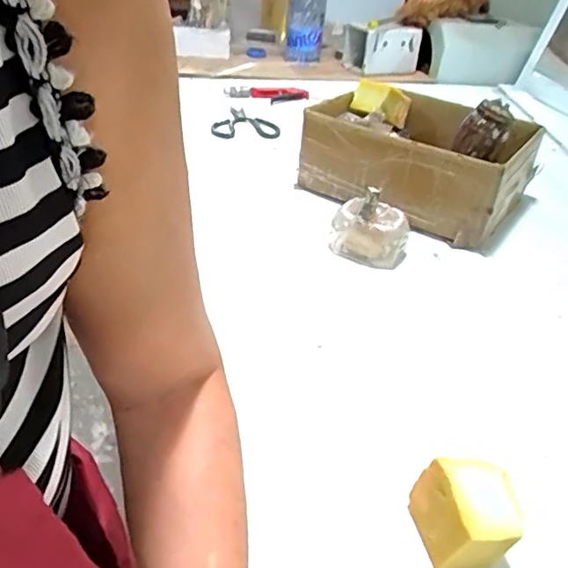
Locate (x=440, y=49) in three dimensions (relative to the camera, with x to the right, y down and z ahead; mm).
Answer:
(500, -747, 1724)

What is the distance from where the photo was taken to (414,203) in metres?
0.812

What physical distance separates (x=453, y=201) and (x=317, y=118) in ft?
0.802

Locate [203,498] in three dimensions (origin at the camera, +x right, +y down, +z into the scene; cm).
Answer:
(-4.2, 11.3, 28.5)

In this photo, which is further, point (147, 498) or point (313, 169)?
point (313, 169)

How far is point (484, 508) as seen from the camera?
1.224ft

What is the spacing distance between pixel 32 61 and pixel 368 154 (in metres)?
0.678

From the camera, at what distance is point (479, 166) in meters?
0.716

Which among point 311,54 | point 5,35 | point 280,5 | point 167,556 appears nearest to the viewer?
point 5,35

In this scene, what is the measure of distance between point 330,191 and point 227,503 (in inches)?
24.75

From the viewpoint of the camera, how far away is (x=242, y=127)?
1.148m

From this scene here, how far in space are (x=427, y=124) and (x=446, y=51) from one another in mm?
912

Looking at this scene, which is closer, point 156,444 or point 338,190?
point 156,444

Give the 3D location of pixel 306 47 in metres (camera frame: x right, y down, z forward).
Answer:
(0.065, -0.683, 1.565)

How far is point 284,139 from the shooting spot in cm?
105.5

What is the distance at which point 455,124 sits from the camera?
0.858 meters

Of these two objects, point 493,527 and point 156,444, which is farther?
point 493,527

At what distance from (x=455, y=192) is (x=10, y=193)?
0.685 metres

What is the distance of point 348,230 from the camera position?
71.5cm

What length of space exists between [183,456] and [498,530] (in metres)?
0.222

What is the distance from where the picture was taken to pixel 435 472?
398 millimetres

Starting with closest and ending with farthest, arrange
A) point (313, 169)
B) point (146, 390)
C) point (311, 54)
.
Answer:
point (146, 390) < point (313, 169) < point (311, 54)

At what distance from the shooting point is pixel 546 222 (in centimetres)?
90.3
